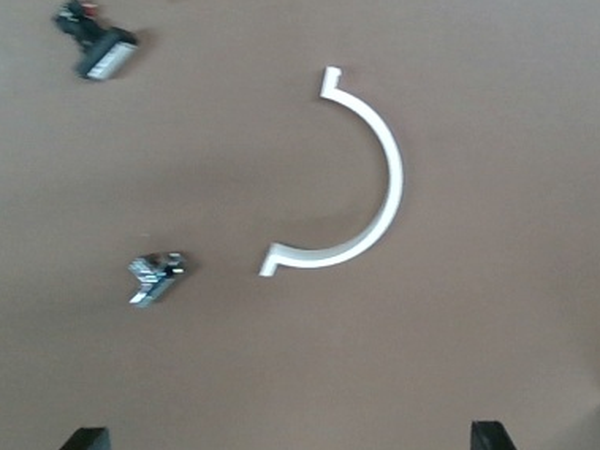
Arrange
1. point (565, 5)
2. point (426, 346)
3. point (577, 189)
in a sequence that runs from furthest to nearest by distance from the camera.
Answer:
1. point (426, 346)
2. point (577, 189)
3. point (565, 5)

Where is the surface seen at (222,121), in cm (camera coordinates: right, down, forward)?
(-6.8, -9.1, 54.1)

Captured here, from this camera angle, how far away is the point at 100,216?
0.57m

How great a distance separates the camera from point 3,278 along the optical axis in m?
0.60

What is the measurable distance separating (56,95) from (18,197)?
0.10 metres

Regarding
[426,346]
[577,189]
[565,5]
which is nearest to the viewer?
[565,5]

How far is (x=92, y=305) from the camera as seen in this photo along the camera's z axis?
1.962ft

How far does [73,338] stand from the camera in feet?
2.00

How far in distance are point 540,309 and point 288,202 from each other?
257 millimetres

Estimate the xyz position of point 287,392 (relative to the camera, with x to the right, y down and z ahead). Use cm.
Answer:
(-1.2, 16.4, 60.9)

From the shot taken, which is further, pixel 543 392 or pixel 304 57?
pixel 543 392

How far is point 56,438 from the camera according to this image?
64.1cm

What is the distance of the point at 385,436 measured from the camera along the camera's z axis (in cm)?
61.6

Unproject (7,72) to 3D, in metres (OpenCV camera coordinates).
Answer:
(-0.255, -0.134, 0.543)

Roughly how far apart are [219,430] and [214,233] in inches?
8.10

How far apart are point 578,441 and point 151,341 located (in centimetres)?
43.5

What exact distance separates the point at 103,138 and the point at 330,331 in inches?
10.75

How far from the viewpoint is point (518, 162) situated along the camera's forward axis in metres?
0.53

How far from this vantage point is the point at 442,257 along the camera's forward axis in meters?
0.56

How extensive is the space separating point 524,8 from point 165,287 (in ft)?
1.31

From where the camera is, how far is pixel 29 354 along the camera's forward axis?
24.30 inches

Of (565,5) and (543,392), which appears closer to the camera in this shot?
(565,5)
